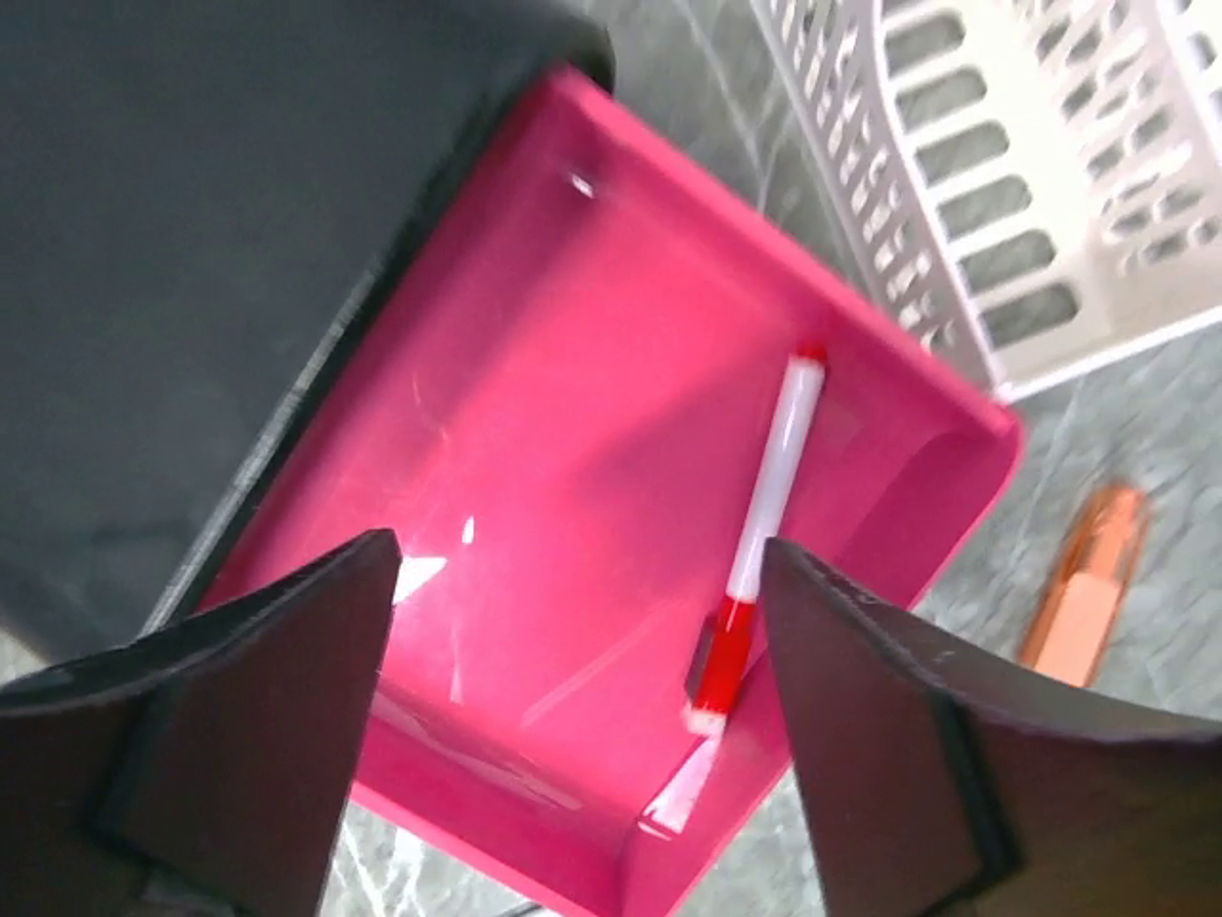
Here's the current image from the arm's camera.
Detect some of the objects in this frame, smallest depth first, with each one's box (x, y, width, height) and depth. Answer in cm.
- pink plastic tray: [208, 73, 812, 844]; 19.9 cm
- red and white marker: [684, 346, 143, 391]; 20.6 cm
- orange plastic object: [1020, 483, 129, 205]; 28.9 cm
- white plastic basket: [750, 0, 472, 399]; 29.4 cm

